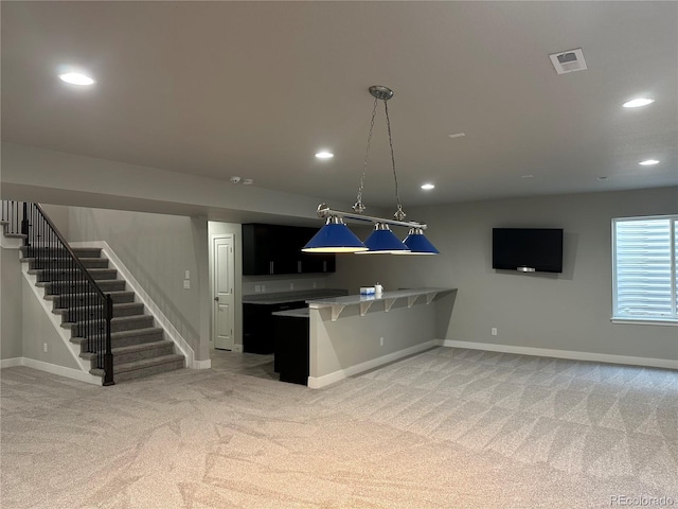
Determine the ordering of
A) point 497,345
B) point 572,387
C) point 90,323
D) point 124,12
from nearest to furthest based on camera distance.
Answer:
1. point 124,12
2. point 572,387
3. point 90,323
4. point 497,345

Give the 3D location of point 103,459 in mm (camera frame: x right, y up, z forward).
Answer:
(-1801, -1566, 3531)

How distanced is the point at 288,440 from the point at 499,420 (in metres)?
1.99

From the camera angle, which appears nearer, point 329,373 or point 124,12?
point 124,12

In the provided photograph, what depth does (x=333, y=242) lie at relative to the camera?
3.57 metres

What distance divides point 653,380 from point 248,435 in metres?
5.06

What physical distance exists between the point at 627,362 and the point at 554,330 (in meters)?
1.05

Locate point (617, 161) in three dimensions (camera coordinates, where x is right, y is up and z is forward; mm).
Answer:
(2923, 974, 4859)

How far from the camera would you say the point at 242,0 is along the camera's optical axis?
1861 mm

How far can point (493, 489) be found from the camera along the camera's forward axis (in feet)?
10.00

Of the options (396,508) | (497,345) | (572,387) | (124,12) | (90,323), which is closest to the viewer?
(124,12)

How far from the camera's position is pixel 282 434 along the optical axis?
4004 millimetres

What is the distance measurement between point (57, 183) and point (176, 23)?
9.67 feet

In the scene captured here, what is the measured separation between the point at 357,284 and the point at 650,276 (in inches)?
195

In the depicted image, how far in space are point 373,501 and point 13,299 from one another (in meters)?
6.53

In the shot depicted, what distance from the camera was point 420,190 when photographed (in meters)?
6.67

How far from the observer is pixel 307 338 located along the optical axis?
5699mm

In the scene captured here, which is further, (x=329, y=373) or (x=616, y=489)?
(x=329, y=373)

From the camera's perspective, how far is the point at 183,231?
6.89 meters

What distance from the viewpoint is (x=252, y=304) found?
25.8 ft

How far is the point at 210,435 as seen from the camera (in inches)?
157

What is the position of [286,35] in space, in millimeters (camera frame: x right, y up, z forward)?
(-244, 1017, 2148)
